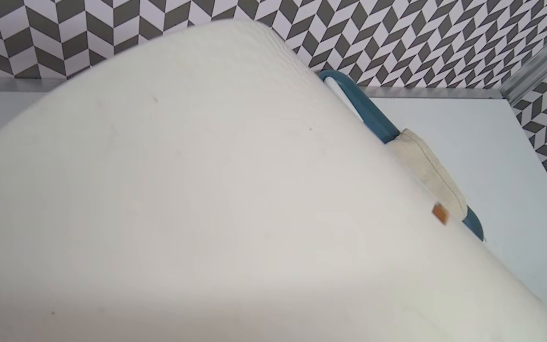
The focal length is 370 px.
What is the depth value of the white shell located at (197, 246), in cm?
10.8cm.
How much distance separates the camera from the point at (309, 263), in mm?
113mm.
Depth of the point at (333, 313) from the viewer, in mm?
106mm.
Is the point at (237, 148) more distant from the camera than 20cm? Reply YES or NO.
NO.
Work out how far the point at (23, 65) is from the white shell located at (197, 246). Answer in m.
0.386m.
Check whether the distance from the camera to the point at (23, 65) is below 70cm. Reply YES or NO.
YES.
